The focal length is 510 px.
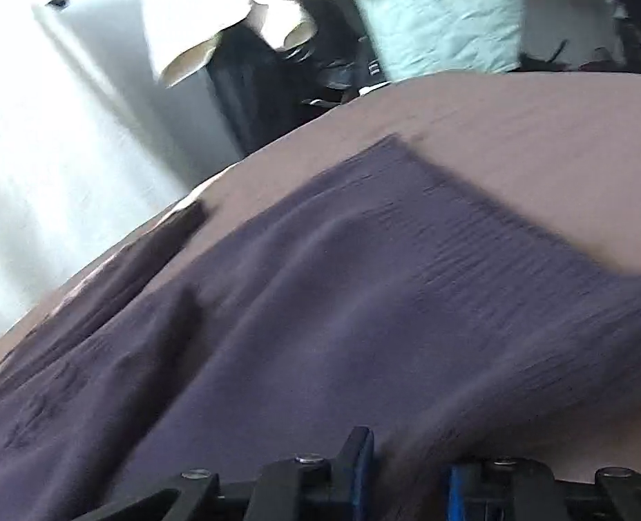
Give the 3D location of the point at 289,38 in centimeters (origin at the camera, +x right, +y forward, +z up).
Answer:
(-6.9, 91.3, 41.8)

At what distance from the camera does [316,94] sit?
1083 millimetres

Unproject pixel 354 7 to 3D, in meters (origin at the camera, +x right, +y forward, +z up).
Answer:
(0.052, 0.977, 0.521)

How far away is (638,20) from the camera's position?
1190 millimetres

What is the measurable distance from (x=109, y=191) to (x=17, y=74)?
33.3cm

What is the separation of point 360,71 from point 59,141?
0.635 m

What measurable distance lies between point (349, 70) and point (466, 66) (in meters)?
0.253

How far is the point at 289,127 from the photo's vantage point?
106.2 cm

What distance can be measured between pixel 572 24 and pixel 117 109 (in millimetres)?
1255

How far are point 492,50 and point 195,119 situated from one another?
26.65 inches

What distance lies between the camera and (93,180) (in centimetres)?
92.1

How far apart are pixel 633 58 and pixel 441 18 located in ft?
2.703

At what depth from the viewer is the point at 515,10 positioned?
3.133 feet

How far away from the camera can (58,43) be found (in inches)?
35.17

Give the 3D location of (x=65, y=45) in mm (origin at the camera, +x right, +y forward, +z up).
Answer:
(-532, 900, 445)

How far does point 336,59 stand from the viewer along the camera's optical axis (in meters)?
1.053

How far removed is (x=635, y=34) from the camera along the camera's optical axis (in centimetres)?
125.9

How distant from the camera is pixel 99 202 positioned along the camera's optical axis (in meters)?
0.924
